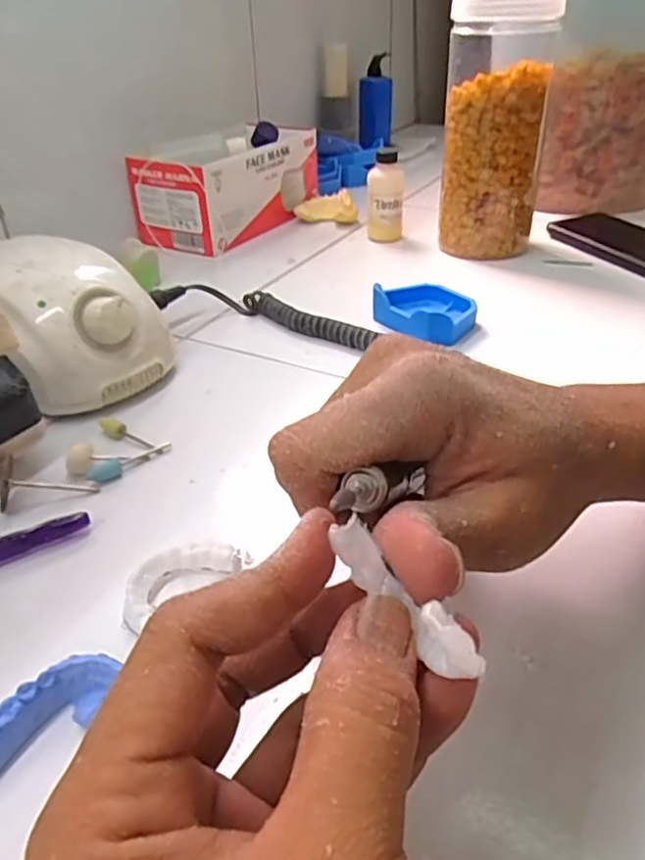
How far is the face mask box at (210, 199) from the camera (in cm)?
70.2
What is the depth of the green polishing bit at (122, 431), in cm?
38.2
